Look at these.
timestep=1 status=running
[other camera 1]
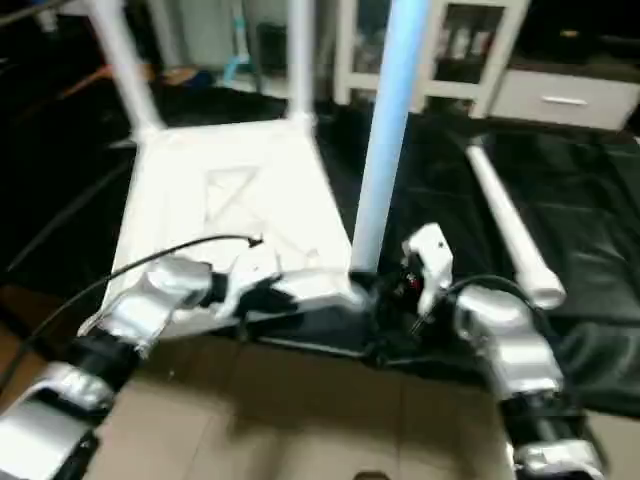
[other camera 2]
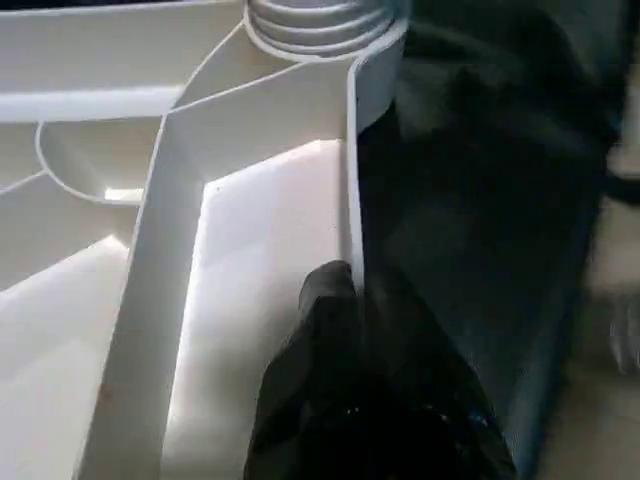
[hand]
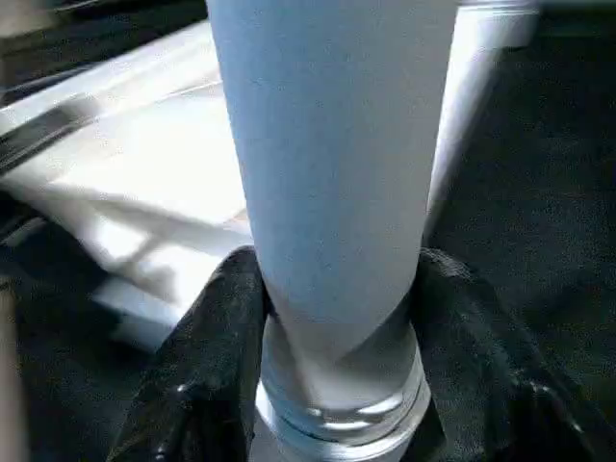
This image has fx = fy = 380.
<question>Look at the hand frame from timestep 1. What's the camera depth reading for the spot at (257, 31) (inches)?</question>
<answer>The depth is 2.2 in.</answer>
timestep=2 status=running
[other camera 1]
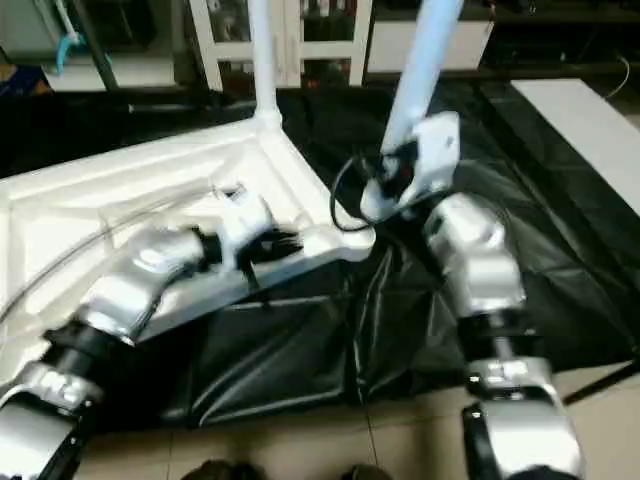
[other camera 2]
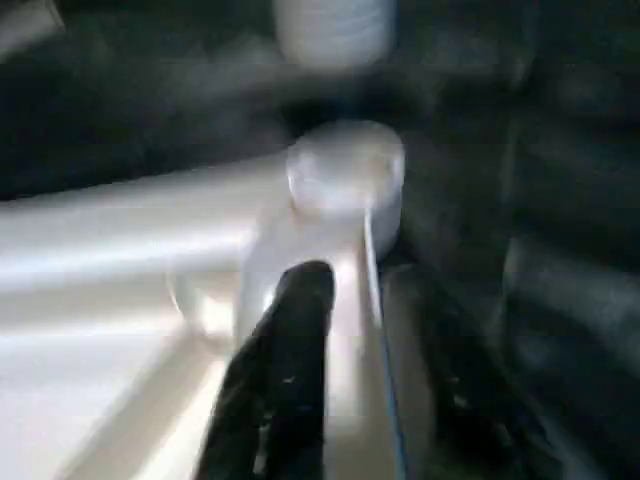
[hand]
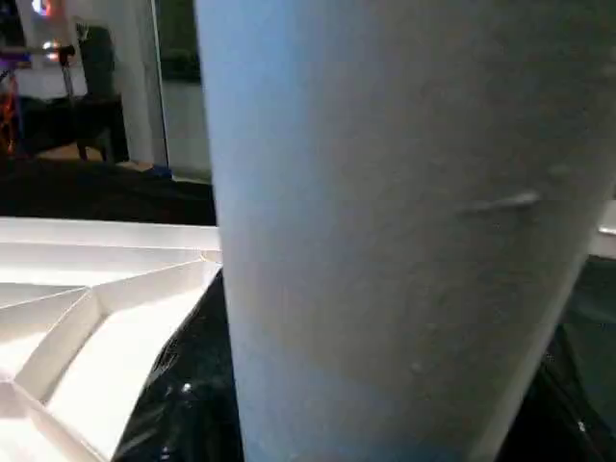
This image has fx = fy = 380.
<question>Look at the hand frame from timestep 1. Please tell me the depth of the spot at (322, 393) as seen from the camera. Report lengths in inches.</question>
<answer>Approximately 3.7 in.</answer>
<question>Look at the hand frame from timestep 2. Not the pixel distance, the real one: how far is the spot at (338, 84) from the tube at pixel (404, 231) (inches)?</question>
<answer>Best guess: 0.7 in.</answer>
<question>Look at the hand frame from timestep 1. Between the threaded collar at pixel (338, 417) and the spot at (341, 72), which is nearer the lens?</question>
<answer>The spot at (341, 72) is nearer.</answer>
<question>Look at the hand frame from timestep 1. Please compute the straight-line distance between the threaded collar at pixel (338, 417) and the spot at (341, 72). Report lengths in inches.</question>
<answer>~3.3 in</answer>
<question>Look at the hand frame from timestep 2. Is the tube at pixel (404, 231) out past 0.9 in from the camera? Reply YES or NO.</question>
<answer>YES</answer>
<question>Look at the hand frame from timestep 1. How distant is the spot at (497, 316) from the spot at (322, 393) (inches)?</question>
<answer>Roughly 1.8 in in a straight line.</answer>
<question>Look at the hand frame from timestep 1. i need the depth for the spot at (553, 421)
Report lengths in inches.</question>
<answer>Estimated at 2.1 in.</answer>
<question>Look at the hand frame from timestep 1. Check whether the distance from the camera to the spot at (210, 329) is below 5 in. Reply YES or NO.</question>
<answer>YES</answer>
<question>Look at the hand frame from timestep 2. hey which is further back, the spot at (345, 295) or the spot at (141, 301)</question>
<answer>That would be the spot at (141, 301).</answer>
